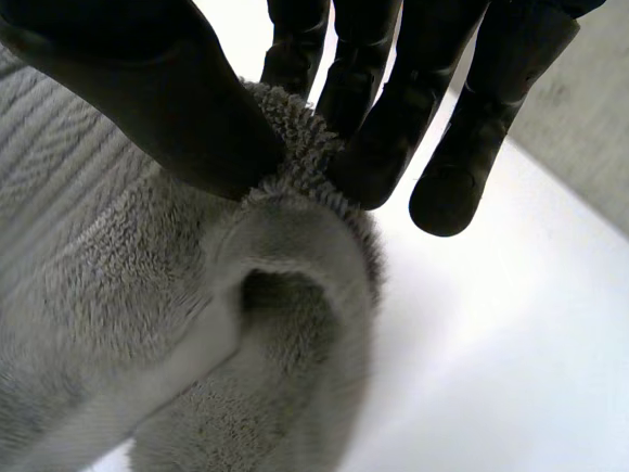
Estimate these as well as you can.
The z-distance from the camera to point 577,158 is 50.1 cm.
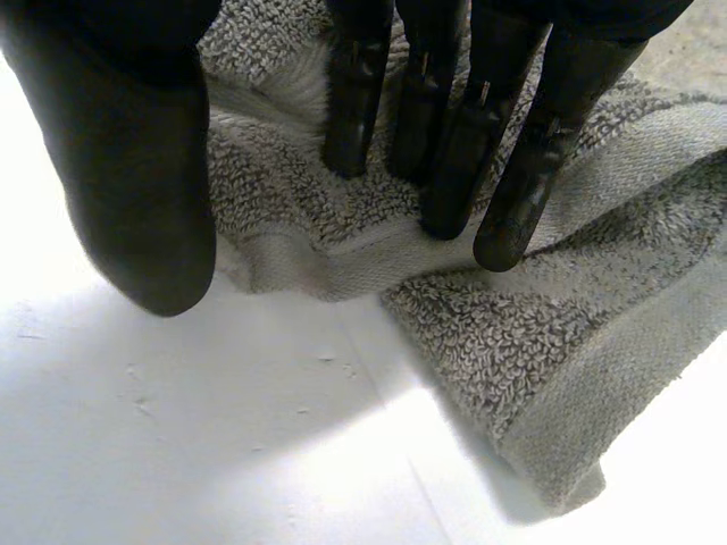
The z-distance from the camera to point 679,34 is 49.2 cm.
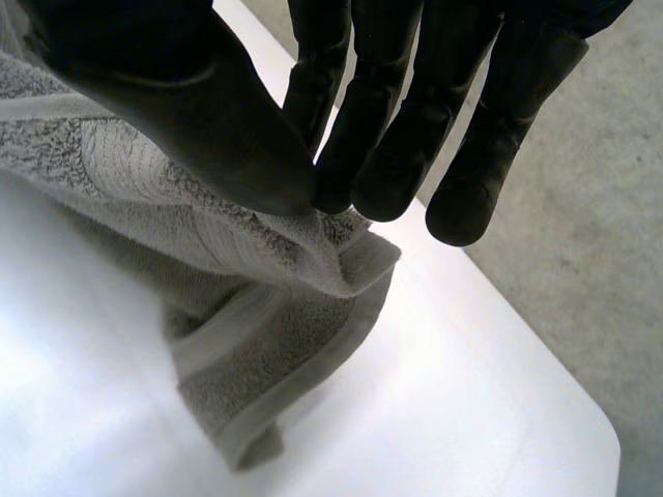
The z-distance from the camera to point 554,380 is 57.8 cm.
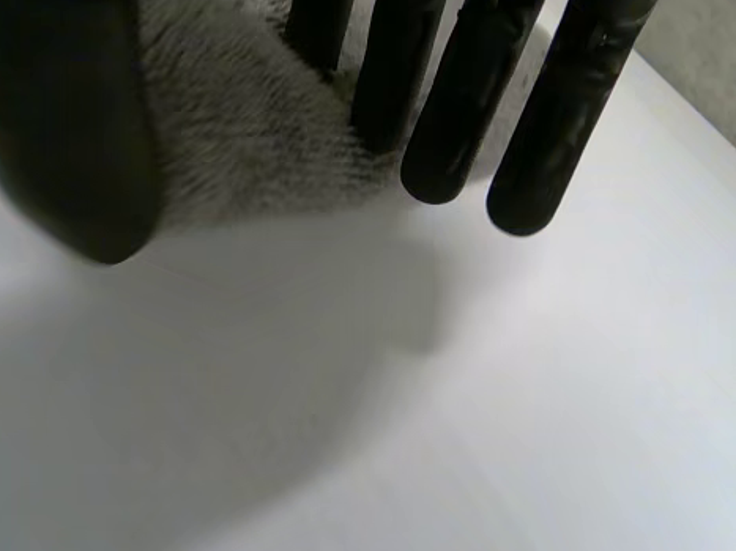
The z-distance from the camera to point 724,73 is 56.3 cm.
